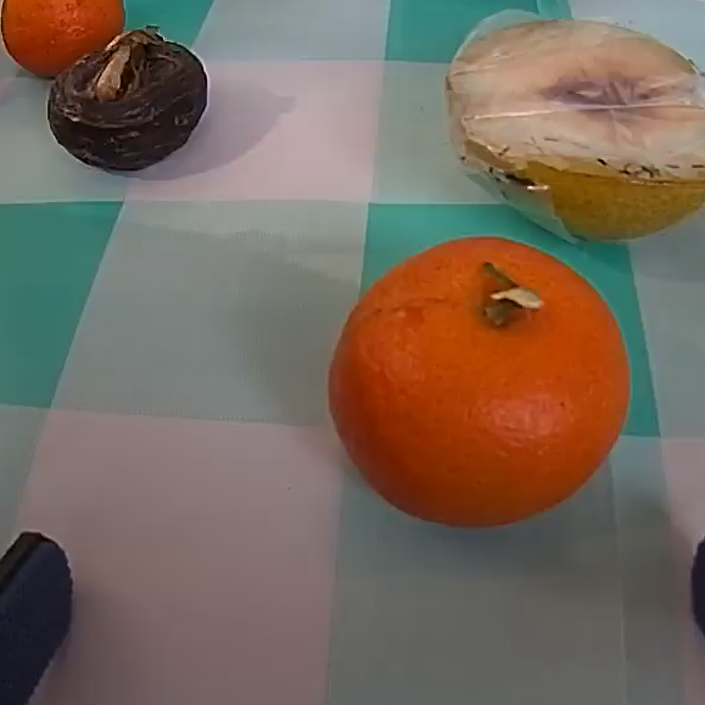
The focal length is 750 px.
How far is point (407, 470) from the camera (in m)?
0.099
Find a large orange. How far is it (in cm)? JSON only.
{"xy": [481, 384], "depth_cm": 9.6}
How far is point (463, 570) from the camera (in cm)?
11.5
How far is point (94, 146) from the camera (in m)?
0.160
